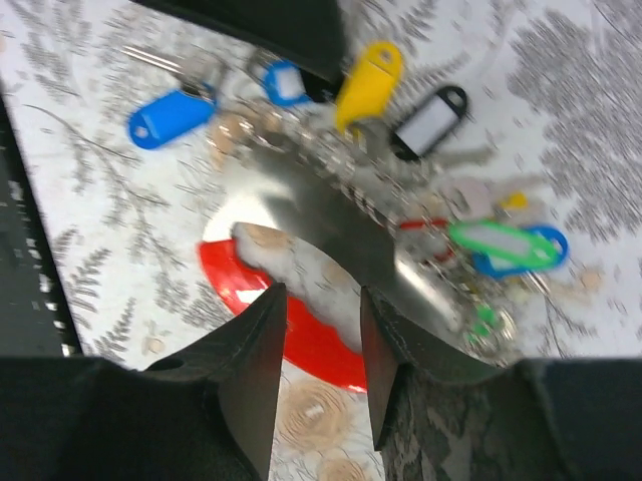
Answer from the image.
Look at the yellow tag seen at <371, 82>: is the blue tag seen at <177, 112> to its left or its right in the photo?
Left.
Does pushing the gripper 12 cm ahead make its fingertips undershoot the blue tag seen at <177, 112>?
No.
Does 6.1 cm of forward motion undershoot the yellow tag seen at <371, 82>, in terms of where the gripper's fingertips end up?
Yes.
